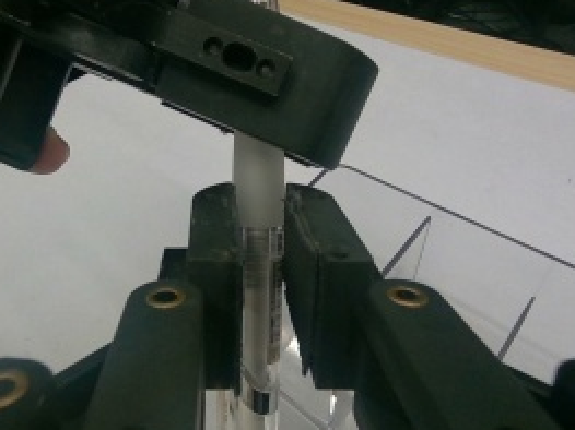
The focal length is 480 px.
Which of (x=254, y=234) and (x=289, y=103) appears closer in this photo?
(x=289, y=103)

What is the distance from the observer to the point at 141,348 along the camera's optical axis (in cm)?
7.0

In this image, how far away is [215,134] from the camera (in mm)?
384

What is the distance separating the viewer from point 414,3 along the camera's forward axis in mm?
1758

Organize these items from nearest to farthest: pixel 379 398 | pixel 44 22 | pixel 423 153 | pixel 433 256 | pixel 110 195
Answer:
pixel 44 22 < pixel 379 398 < pixel 433 256 < pixel 110 195 < pixel 423 153

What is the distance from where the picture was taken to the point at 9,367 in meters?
0.07

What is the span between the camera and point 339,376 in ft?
0.32

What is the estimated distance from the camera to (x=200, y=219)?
103 millimetres

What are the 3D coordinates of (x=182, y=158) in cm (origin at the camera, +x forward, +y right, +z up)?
(36.5, -8.3, 4.5)

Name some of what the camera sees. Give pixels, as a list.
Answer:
- clear barrel (254, 287)

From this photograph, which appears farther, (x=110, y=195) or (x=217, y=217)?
(x=110, y=195)

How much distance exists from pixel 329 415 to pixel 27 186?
0.28 m

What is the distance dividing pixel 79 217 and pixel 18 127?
0.755ft

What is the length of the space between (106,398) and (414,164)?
31.9 cm

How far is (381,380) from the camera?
0.275 feet

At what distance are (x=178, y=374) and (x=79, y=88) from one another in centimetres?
44.5

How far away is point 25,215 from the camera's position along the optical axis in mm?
324

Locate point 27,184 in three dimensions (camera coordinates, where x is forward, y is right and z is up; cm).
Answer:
(34.6, -20.4, 2.4)
